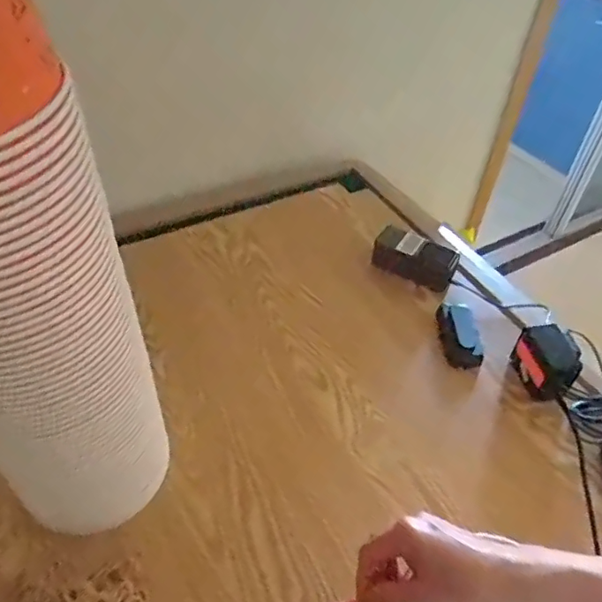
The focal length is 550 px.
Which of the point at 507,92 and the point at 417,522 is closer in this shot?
the point at 417,522

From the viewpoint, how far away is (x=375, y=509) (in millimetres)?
620

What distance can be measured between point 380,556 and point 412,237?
0.56 metres

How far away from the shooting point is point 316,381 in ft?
2.44

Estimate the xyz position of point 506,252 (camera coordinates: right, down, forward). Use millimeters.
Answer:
(844, -201, 2243)

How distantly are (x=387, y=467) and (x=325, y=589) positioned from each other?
15.7 centimetres

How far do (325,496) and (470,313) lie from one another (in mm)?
355

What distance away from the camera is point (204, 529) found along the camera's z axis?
23.20 inches

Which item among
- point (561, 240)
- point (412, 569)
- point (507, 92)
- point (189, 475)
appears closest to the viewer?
point (412, 569)

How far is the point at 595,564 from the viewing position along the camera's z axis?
380 mm

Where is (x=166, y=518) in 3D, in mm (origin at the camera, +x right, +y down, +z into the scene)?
(-147, 237, 594)

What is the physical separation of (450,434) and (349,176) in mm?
556

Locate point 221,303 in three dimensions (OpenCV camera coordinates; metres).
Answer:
(-0.122, 0.003, 0.834)

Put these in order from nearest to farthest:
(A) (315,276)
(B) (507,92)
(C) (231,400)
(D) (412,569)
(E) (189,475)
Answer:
1. (D) (412,569)
2. (E) (189,475)
3. (C) (231,400)
4. (A) (315,276)
5. (B) (507,92)

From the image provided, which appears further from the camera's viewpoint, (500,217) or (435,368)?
(500,217)

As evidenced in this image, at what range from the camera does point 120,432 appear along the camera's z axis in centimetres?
55.8

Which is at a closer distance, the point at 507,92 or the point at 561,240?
the point at 507,92

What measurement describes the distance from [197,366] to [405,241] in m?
0.38

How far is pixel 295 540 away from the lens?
0.59 m

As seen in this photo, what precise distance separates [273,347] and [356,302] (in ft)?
0.51

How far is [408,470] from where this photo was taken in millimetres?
658

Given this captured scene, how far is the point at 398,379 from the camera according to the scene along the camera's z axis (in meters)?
0.74

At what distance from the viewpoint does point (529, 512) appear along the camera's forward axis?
626 mm
